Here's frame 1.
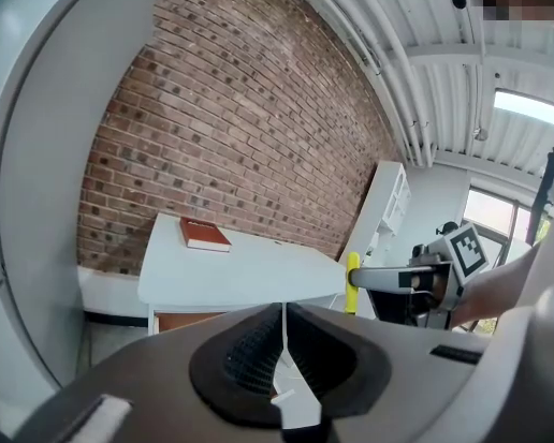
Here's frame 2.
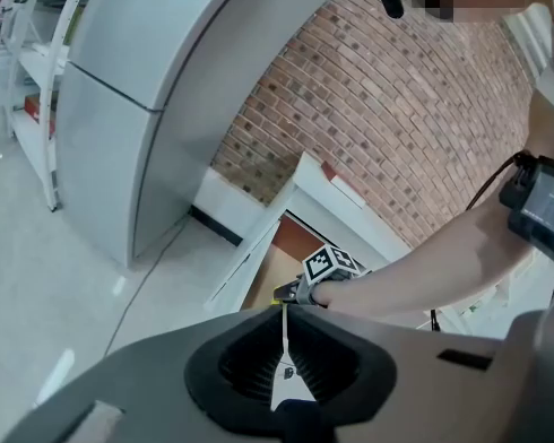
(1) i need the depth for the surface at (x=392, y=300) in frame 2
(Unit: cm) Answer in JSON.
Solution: {"value_cm": 20.3}
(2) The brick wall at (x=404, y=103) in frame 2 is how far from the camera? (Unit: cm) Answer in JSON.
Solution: {"value_cm": 63.8}
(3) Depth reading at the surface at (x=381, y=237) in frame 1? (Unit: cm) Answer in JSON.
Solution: {"value_cm": 201.9}
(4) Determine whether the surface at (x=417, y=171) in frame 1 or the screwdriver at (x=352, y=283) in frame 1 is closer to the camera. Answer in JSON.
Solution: {"value": "screwdriver at (x=352, y=283) in frame 1"}
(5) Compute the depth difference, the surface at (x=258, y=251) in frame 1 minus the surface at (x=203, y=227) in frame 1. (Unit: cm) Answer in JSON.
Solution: {"value_cm": 10.8}
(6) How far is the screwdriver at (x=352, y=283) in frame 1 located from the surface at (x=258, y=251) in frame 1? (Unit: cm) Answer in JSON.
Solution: {"value_cm": 64.7}
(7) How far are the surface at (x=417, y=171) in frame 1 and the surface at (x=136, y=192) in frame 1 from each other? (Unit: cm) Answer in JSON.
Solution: {"value_cm": 352.4}
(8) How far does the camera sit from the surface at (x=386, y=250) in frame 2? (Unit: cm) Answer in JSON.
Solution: {"value_cm": 44.5}
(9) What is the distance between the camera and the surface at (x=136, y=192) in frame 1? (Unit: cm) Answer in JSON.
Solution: {"value_cm": 62.4}
